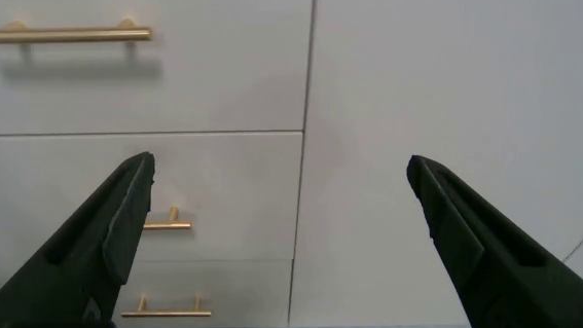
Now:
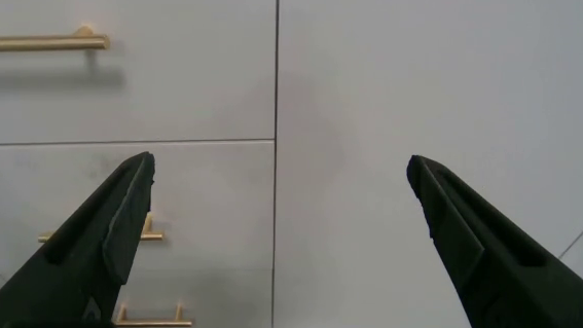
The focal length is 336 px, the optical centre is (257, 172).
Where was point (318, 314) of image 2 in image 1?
[333, 305]
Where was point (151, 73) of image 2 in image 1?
[188, 65]
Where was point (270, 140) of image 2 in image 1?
[299, 131]
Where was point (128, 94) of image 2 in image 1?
[163, 85]
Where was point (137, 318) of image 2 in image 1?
[157, 308]
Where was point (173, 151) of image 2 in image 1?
[202, 143]
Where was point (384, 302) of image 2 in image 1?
[398, 293]
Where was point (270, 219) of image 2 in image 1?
[293, 210]
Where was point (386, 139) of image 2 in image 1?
[410, 130]
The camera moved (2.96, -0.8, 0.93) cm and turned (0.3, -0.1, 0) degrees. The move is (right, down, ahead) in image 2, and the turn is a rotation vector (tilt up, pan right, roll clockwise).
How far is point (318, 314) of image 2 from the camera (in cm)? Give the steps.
In image 1: (333, 305)
Lens distortion: small
Without the rotation = (333, 305) rotated by (-0.3, 0.1, 0) degrees = (334, 307)
Disparity in x = 334 - 318 = 16 px
Pixels from centre = 334 - 257 = 77 px
Depth = (focal length * move right - pixels from centre * move ahead) / disparity = (336 * 2.96 - 77 * 0.93) / 16 = (994.56 - 71.61) / 16 = 922.95 / 16 = 57.7 cm
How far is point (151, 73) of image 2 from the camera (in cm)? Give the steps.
In image 1: (188, 65)
Lens distortion: small
Without the rotation = (188, 65) rotated by (-0.3, 0.1, 0) degrees = (189, 67)
Disparity in x = 189 - 151 = 38 px
Pixels from centre = 189 - 257 = -68 px
Depth = (focal length * move right - pixels from centre * move ahead) / disparity = (336 * 2.96 - (-68) * 0.93) / 38 = (994.56 - (-63.24)) / 38 = 1057.8 / 38 = 27.8 cm
